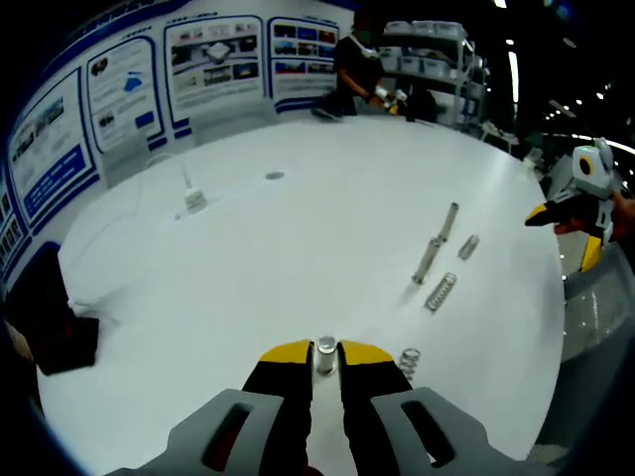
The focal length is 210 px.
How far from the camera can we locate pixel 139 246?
25.6 centimetres

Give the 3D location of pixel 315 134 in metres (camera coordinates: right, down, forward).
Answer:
(-0.021, -0.401, 0.706)

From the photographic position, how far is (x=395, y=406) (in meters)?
0.048

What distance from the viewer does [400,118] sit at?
1.258 meters

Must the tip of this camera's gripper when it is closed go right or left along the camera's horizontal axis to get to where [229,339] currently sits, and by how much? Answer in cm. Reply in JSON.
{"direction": "left", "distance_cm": 8.7}

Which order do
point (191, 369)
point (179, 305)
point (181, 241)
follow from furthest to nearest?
point (181, 241), point (179, 305), point (191, 369)

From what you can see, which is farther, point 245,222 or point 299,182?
point 299,182

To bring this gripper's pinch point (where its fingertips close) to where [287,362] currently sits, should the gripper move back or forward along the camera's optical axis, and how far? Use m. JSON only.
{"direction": "back", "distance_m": 0.034}

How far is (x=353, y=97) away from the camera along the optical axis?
1.157 m

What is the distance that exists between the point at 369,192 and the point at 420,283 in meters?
0.201

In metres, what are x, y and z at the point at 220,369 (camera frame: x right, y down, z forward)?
(-0.086, 0.109, 0.143)

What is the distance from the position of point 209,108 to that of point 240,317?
2.024 metres

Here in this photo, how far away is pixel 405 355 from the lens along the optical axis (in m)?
0.154

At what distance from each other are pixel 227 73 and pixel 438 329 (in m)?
2.208

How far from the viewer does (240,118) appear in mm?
795

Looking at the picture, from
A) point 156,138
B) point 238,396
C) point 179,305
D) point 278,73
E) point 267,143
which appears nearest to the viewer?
point 238,396

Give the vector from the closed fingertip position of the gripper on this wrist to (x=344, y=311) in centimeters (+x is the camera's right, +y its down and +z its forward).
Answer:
(1.9, 0.6, 7.5)

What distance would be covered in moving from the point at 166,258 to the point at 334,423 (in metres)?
0.284

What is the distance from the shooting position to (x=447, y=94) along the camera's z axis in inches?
64.01

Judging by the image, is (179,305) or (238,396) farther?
(179,305)

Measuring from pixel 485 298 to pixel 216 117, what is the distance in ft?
3.411

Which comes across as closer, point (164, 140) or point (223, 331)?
point (223, 331)

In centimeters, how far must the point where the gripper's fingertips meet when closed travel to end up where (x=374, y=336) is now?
7.5

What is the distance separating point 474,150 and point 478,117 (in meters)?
3.335

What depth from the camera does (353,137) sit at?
0.678m

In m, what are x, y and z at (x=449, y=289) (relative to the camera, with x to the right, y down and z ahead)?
(0.143, 0.051, 0.198)

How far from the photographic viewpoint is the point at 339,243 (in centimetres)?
26.1
